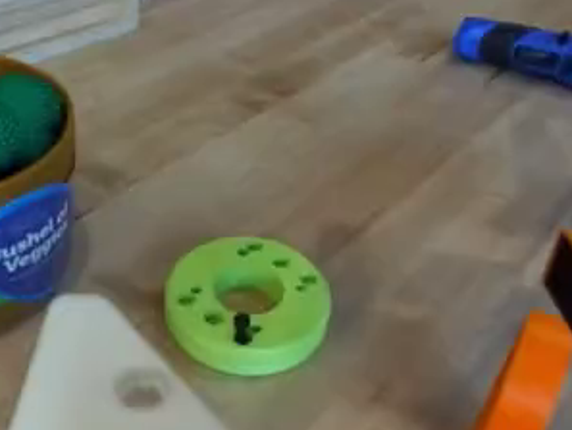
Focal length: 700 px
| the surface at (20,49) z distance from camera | 58.6 cm |
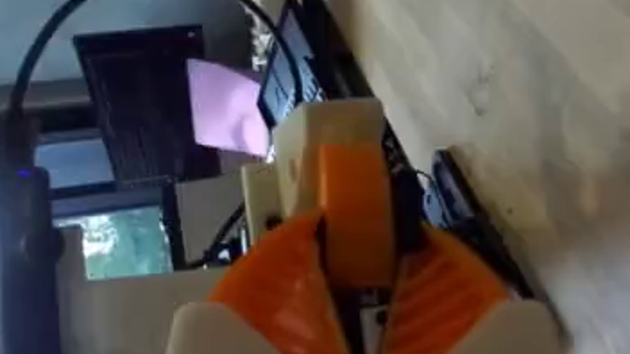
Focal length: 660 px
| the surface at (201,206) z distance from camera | 273.8 cm |
